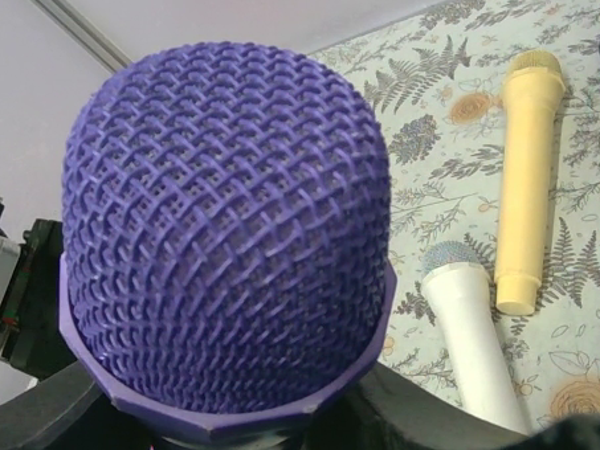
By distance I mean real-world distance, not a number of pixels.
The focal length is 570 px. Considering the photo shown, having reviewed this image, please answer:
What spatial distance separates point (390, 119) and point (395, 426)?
0.60m

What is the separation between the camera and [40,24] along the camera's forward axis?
0.91 meters

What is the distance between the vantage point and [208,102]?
0.229 feet

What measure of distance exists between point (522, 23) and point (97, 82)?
0.69 meters

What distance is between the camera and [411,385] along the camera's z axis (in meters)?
0.09

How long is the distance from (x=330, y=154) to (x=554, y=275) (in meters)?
0.41

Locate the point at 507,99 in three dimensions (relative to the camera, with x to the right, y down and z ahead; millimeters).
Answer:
(170, -103, 503)

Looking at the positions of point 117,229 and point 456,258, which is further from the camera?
point 456,258

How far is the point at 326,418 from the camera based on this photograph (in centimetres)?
9.5

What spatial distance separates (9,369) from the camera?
2.713 feet

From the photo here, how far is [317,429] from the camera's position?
0.329 ft

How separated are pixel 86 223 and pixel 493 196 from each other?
0.48 meters

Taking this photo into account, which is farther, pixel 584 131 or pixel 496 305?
pixel 584 131

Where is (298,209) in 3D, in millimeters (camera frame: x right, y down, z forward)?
(0, -2, 67)

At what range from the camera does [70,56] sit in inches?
37.28

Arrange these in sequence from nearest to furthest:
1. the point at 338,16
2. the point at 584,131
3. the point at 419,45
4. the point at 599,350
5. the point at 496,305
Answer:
the point at 599,350, the point at 496,305, the point at 584,131, the point at 419,45, the point at 338,16

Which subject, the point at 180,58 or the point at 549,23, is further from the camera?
the point at 549,23

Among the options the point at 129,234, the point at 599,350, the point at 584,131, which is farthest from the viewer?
the point at 584,131

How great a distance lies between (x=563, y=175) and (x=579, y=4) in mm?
200

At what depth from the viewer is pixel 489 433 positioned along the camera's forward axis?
0.07m

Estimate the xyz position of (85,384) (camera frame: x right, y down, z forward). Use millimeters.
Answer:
(-35, 26, 89)

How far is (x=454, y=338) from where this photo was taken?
0.41m
